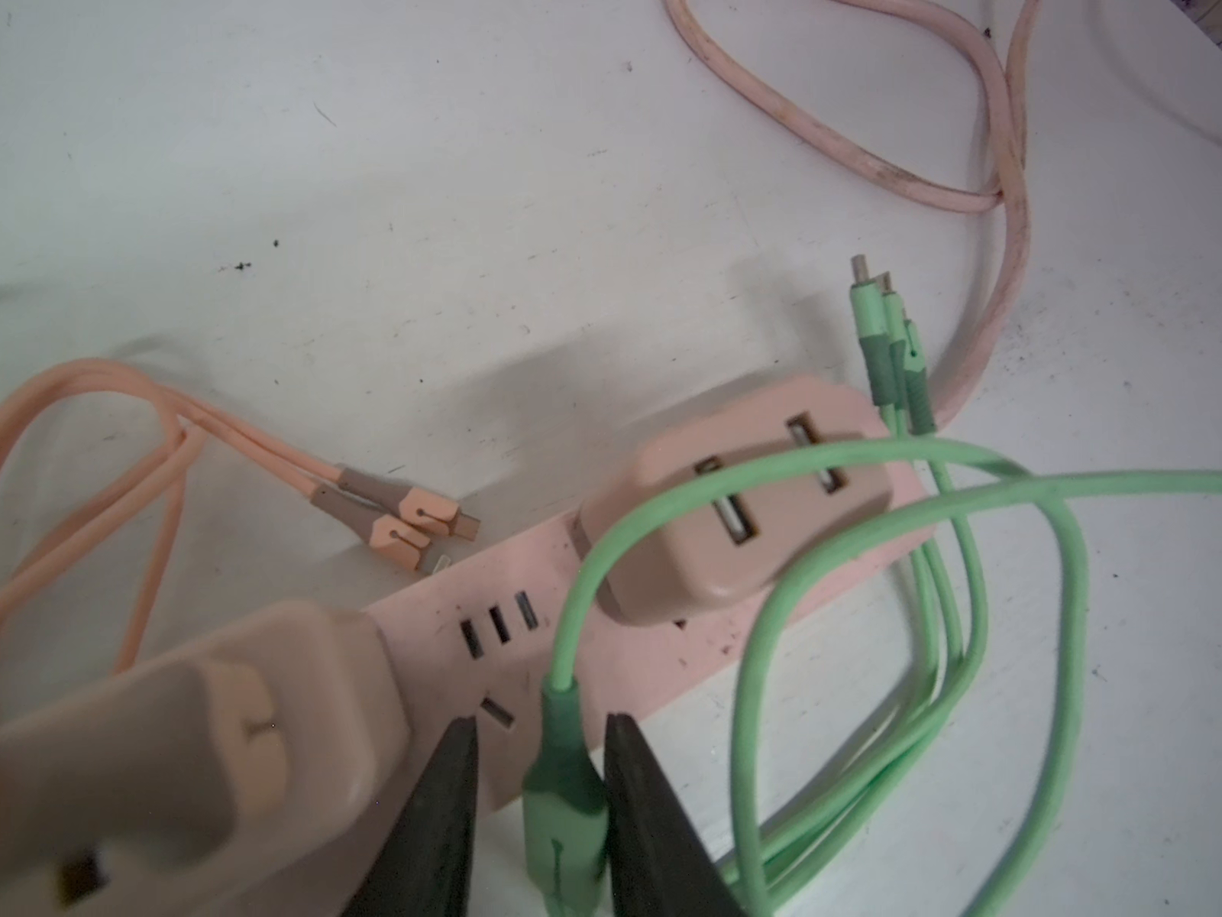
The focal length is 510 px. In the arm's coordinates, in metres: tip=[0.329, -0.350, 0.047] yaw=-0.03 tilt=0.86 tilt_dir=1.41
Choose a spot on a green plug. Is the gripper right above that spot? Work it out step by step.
Green plug: pixel (560, 801)
Spot straight below the gripper: (544, 743)
Gap right in the picture ≈ 0.001 m
Gap up in the picture ≈ -0.008 m
Picture right, in the arm's axes = (cos(yaw), sin(yaw)) = (cos(-0.03), sin(-0.03)) = (1.000, -0.030)
Picture up, in the arm's axes = (-sin(yaw), cos(yaw)) = (0.030, 1.000)
Move = gap right × picture right + gap up × picture up = 0.001 × (1.000, -0.030) + (-0.008) × (0.030, 1.000) = (0.001, -0.008) m
Target = tip + move = (0.329, -0.350) + (0.001, -0.008) = (0.330, -0.358) m
Length of the move = √(0.001² + (-0.008)²) = 0.008 m
Lined up (within 0.02 m)? 0.008 < 0.02, so yes
